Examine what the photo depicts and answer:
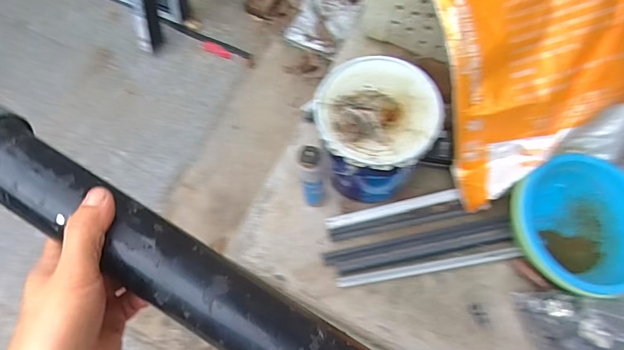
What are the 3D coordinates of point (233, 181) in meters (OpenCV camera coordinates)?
(-0.273, 0.022, 1.435)

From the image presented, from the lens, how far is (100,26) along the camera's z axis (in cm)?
185.6

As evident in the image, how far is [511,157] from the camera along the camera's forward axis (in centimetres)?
116.0

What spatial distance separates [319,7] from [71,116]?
1.07 meters

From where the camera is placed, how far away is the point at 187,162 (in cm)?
150.7

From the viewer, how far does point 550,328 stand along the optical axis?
3.450 ft

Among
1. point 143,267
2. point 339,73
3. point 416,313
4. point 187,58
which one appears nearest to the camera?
point 143,267

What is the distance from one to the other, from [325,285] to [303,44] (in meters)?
0.97

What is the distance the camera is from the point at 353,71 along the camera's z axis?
3.423 ft

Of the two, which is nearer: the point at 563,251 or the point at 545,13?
the point at 545,13

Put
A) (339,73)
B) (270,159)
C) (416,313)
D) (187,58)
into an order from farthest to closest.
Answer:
(187,58), (270,159), (416,313), (339,73)

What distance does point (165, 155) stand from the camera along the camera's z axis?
1.53 m

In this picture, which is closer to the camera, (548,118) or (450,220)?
(548,118)

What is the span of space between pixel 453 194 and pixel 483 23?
480 mm

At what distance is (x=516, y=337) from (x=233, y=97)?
123.7cm

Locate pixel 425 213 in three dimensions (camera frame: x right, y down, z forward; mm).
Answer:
(345, 116, 1252)

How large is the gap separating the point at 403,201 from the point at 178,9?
121.7cm

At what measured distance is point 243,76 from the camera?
1.65 metres

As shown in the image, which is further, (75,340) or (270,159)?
(270,159)

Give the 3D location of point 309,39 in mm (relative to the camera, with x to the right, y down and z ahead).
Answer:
(-9, -548, 1665)

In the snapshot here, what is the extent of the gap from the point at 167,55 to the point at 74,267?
1633mm

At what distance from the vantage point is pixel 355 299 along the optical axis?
3.811 feet

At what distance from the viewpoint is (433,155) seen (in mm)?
1270
